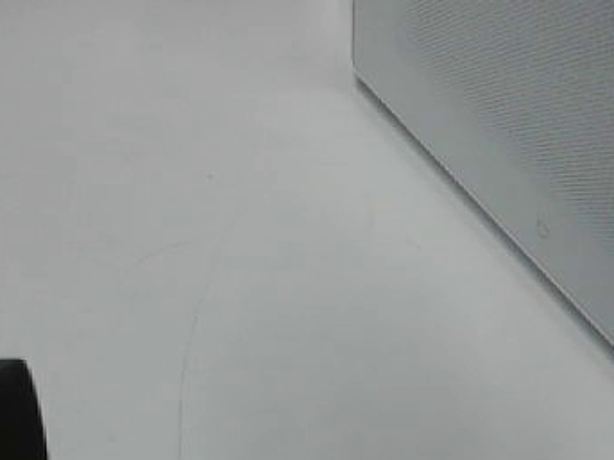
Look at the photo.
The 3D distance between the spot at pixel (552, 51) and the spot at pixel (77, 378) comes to 263 millimeters.
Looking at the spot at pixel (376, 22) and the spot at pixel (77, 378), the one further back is the spot at pixel (376, 22).
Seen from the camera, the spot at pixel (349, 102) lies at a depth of 548 millimeters.
